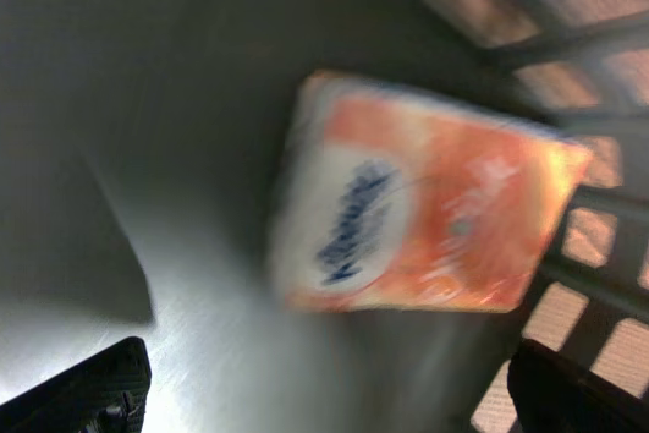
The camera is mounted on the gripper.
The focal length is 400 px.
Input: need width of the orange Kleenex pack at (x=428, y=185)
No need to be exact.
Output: 2 inches
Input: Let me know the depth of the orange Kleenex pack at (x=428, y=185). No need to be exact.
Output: 4 inches
